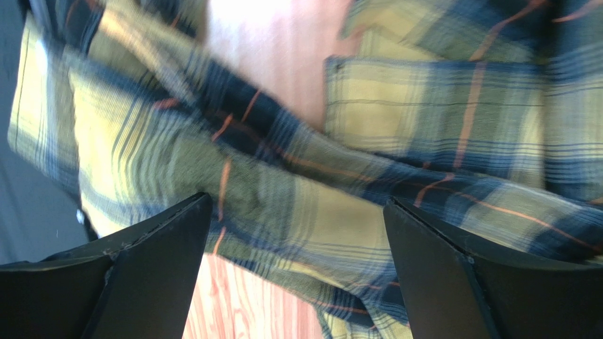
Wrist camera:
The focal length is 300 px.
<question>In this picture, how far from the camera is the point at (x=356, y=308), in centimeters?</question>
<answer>20.5 centimeters</answer>
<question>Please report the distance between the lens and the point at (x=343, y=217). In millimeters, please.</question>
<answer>147 millimeters</answer>
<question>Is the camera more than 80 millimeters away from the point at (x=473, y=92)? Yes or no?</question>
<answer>Yes</answer>
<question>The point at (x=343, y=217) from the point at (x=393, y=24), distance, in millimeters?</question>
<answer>116 millimeters</answer>
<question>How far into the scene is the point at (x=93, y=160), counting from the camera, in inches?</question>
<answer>5.4 inches</answer>
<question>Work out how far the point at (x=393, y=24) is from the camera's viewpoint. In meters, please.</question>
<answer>0.176 meters</answer>
